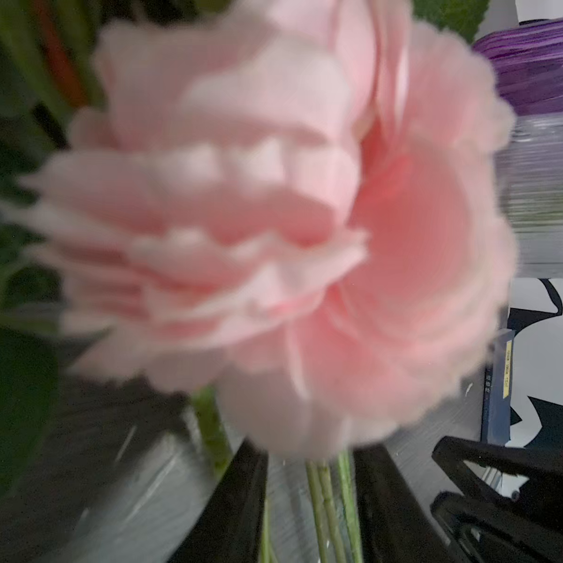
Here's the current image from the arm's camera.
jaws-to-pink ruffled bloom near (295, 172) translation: 0.00 m left; 0.08 m up; 0.02 m back
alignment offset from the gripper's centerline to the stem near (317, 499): 0.01 m right; 0.08 m down
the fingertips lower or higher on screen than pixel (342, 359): lower
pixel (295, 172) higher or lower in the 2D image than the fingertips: higher
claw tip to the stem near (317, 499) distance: 0.09 m
